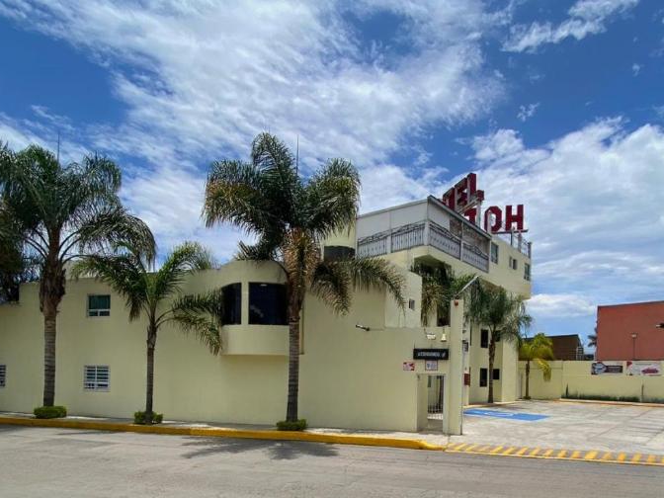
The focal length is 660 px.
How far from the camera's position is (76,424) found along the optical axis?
68.6ft

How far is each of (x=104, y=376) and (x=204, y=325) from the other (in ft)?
17.9

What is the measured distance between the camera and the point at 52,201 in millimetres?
21798

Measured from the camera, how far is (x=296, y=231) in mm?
18541

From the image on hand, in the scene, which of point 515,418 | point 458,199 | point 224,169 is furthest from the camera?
point 458,199

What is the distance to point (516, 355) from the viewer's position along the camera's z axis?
121ft

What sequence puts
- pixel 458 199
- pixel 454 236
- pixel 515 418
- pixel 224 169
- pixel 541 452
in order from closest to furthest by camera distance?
1. pixel 541 452
2. pixel 224 169
3. pixel 515 418
4. pixel 454 236
5. pixel 458 199

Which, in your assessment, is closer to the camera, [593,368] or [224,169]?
[224,169]

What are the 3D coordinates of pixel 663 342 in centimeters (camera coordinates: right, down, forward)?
(2228, 628, 4278)

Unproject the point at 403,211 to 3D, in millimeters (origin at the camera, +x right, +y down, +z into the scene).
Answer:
(3515, -1810, 31985)

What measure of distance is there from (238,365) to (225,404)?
1.35 metres

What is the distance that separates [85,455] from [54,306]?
8847 mm

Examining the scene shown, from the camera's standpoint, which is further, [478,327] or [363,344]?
[478,327]

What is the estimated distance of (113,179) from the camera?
22.6m

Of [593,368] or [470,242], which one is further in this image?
[593,368]

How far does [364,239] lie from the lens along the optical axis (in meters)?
30.1

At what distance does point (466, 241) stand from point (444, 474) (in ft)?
72.8

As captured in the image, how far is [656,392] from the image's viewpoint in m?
37.5

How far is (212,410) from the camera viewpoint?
70.4ft

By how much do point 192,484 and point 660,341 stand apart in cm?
4008

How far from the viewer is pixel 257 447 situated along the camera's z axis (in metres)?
16.3

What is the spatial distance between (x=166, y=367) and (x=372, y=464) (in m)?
10.9

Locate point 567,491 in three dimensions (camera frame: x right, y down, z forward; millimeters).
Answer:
(3931, 4049, 10727)
